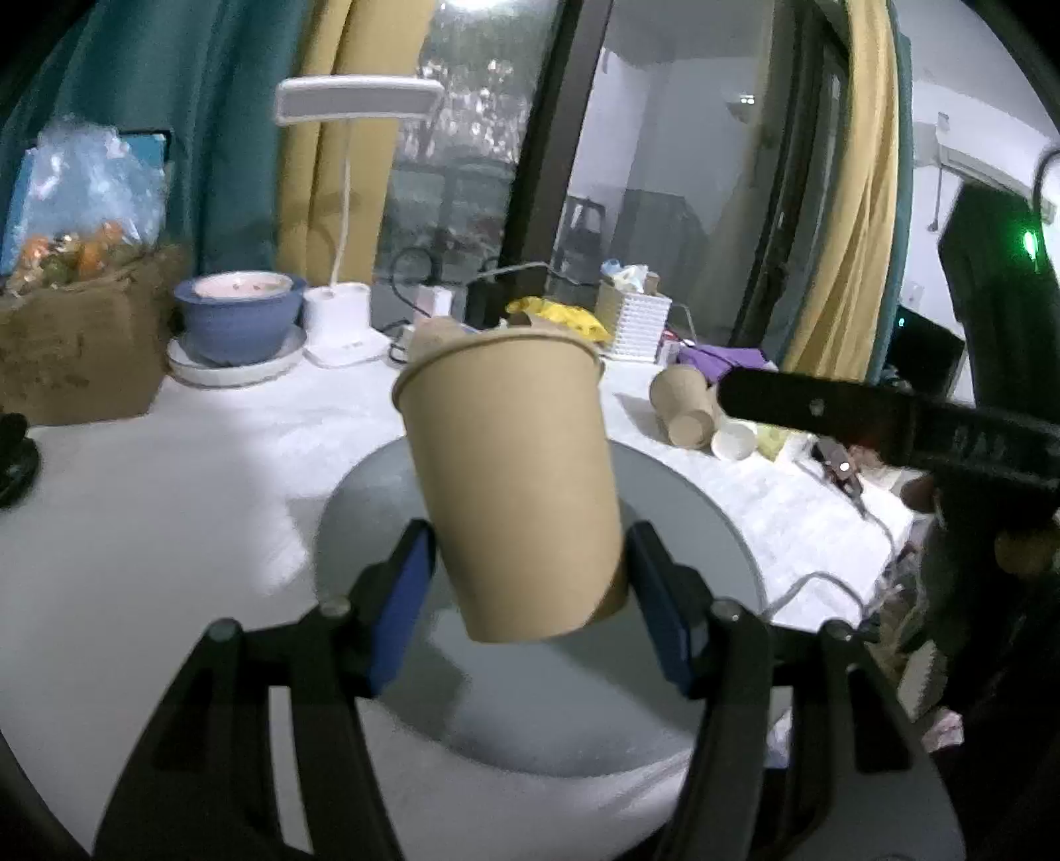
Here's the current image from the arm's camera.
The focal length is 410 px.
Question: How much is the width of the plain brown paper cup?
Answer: 5.4 cm

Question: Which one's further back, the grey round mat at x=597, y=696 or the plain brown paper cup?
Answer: the grey round mat

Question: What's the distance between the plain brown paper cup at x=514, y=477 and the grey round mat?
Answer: 14.4 cm

